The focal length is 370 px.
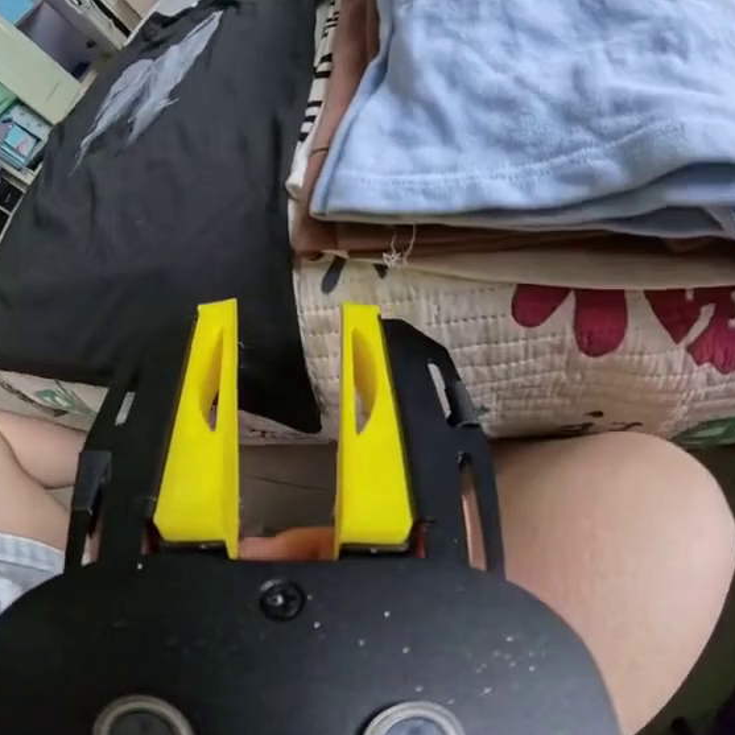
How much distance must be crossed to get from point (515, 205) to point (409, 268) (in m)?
0.079

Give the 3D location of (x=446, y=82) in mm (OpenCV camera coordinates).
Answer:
(55, -161, 179)

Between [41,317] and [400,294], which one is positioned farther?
[41,317]

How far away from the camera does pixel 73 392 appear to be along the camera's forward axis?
420mm

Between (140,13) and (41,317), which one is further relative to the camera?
(140,13)

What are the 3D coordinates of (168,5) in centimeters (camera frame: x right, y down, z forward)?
(-47.1, -94.7, 58.2)

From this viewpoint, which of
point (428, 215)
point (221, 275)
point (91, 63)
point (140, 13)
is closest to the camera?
point (428, 215)

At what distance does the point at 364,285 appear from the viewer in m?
0.243

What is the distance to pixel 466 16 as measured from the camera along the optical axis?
0.167m

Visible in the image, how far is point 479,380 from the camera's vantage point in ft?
0.844

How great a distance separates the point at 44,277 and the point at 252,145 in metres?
0.316

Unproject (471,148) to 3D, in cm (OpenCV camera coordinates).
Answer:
(6.1, -11.4, 17.9)

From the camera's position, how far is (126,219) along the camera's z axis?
0.308 meters

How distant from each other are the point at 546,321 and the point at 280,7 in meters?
0.509

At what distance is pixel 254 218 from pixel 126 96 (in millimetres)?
462

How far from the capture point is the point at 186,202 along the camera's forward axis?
0.944ft

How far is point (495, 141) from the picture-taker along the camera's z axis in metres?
0.174

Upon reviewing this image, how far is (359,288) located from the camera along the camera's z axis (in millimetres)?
244

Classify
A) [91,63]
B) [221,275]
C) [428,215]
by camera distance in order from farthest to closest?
1. [91,63]
2. [221,275]
3. [428,215]

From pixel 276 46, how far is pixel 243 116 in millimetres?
125

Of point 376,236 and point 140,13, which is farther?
point 140,13

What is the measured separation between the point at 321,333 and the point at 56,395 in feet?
1.616

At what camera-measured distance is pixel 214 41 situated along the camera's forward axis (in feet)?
1.203
